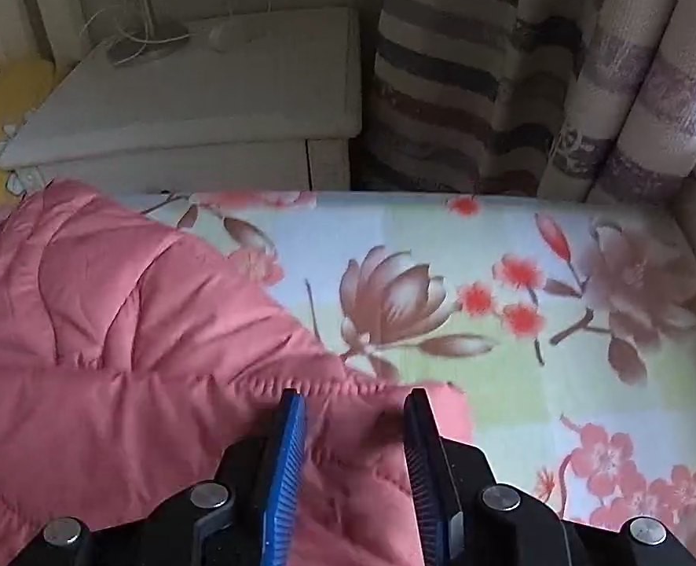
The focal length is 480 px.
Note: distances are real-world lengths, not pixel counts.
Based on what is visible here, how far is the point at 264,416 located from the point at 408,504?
0.144 ft

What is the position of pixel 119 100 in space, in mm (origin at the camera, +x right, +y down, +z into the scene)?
(-337, -269, 623)

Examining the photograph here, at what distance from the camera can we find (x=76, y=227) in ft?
0.642

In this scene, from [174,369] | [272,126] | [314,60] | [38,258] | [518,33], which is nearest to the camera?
[174,369]

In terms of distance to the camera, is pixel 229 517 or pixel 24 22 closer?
pixel 229 517

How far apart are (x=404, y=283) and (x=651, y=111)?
0.514 feet

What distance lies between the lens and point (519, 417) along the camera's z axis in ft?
0.574

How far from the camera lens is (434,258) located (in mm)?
225

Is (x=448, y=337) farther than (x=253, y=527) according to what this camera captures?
Yes

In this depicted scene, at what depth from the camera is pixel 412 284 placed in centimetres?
21.6

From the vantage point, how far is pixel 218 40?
2.227 feet

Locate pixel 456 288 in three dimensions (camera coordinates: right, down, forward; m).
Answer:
(0.048, 0.003, 0.213)

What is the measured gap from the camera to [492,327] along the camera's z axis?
20.1 cm

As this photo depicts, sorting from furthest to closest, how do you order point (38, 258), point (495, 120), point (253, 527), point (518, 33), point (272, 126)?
1. point (272, 126)
2. point (495, 120)
3. point (518, 33)
4. point (38, 258)
5. point (253, 527)

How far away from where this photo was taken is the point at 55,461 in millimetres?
115

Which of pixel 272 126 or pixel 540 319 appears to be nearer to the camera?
pixel 540 319

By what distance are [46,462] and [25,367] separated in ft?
0.128

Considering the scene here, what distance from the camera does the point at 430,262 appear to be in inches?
8.78

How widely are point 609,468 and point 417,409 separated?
0.109m

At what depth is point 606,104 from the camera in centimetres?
22.0

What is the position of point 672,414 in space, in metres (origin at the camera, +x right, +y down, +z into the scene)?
(0.140, 0.056, 0.170)

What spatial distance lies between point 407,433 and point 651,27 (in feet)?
0.715

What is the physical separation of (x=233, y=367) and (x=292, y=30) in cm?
72.8
